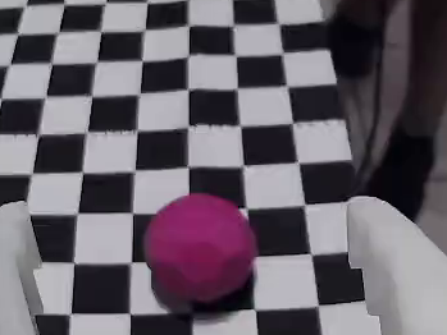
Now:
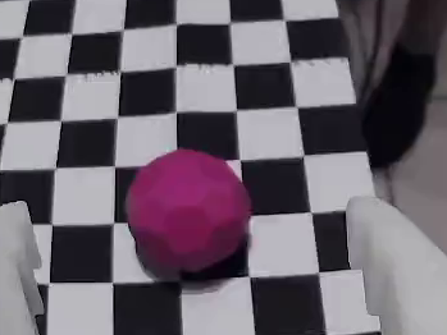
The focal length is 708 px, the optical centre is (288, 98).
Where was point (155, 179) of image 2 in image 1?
[170, 219]
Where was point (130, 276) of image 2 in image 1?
[146, 309]
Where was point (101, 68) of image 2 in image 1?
[120, 127]
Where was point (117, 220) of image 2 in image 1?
[134, 260]
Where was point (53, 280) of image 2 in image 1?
[74, 311]
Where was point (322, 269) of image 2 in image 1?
[321, 302]
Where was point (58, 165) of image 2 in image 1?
[80, 211]
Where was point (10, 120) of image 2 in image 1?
[35, 172]
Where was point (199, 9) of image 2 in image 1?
[209, 76]
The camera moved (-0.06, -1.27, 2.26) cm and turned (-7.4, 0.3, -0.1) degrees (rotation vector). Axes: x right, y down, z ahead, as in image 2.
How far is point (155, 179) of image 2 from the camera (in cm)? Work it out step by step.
Same point in image 1: (170, 219)
Lens distortion: small
With the camera's turn undone = (170, 219) rotated by (7.4, -0.3, 0.1) degrees = (168, 126)
Disparity in y = 126 − 179 = -53 px
Pixels from centre = 126 − 98 = 28 px
Depth = (focal length × move down − pixels from centre × move ahead) / disparity = (708 × (-1.27) − 28 × 2.26) / (-53) = (-899.16 − 63.28) / (-53) = -962.44 / (-53) = 18.2 cm
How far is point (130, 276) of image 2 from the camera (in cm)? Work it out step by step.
Same point in image 1: (146, 309)
Lens distortion: too large to triangulate
Depth ≈ 19.4 cm
